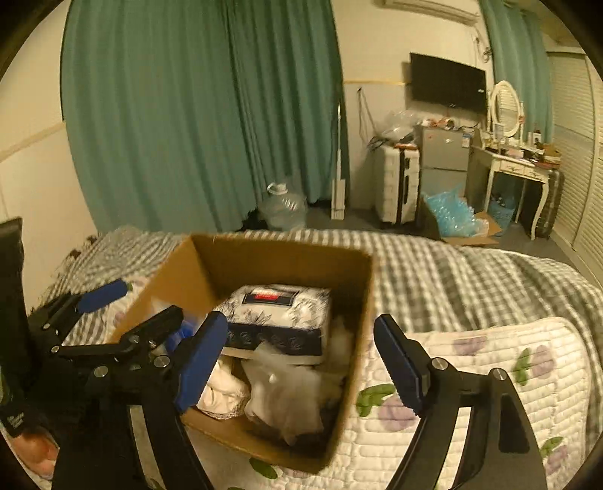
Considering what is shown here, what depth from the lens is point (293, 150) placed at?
192.9 centimetres

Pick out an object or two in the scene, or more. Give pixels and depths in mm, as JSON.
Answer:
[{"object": "cardboard box", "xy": [264, 256], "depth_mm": 252}]

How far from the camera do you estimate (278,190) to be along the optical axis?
145.8 cm

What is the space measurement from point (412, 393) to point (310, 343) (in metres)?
0.125

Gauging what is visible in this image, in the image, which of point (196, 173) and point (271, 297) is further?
point (196, 173)

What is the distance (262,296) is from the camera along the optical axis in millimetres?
212

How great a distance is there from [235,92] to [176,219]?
1.277 metres

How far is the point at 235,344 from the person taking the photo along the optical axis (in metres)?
0.203

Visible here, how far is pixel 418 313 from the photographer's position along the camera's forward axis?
265 mm

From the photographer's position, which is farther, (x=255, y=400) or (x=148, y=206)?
(x=148, y=206)

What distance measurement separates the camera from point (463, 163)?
129.7 centimetres

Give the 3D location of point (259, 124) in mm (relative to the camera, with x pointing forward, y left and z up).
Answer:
(1813, 365, 1134)

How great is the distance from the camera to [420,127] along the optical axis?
4.209ft

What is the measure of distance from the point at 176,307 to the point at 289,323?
9.2 cm

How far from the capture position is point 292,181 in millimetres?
2072

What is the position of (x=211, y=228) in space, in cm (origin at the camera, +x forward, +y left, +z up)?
(152.5, 62.0, 16.8)

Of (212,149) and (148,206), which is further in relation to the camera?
(212,149)

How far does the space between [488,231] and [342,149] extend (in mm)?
1327
